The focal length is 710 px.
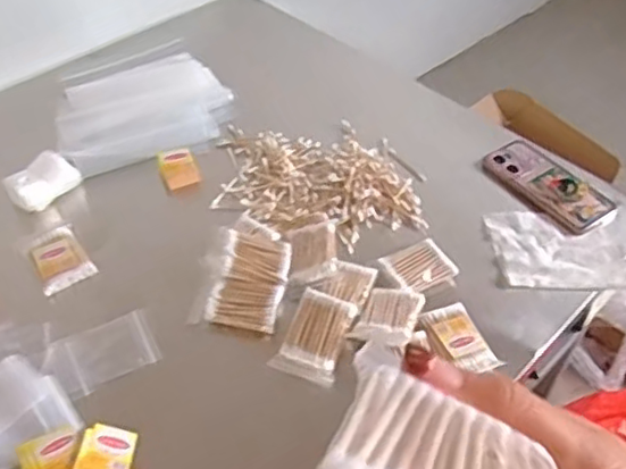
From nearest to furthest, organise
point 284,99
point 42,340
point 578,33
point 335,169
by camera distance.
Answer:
point 42,340, point 335,169, point 284,99, point 578,33

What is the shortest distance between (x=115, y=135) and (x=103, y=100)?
7.2 cm

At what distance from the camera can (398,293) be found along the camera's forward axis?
74.1 centimetres

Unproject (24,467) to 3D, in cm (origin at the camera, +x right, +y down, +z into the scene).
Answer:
(-25.0, 20.1, 61.4)

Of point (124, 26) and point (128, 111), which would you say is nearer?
point (128, 111)

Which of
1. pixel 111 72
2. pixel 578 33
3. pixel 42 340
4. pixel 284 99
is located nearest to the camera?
pixel 42 340

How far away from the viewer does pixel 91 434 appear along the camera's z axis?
632 mm

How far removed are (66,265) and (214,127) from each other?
0.935ft

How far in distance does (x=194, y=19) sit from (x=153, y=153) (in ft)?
1.064

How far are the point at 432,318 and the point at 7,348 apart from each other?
1.400 feet

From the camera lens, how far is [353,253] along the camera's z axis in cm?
81.3

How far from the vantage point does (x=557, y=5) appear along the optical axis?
214.4cm

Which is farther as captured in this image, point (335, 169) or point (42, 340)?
point (335, 169)

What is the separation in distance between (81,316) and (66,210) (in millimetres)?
176

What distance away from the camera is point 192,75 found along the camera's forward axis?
3.270 ft

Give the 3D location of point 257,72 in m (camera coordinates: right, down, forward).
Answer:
(-0.088, -0.255, 1.108)

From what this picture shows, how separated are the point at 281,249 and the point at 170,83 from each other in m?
0.344

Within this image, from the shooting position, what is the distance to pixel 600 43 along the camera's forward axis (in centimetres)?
203.0

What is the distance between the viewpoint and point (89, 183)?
866 mm

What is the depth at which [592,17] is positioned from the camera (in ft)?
6.899

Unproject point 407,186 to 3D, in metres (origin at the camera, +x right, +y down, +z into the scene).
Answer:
(0.115, -0.059, 0.872)

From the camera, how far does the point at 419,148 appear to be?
98.8 cm
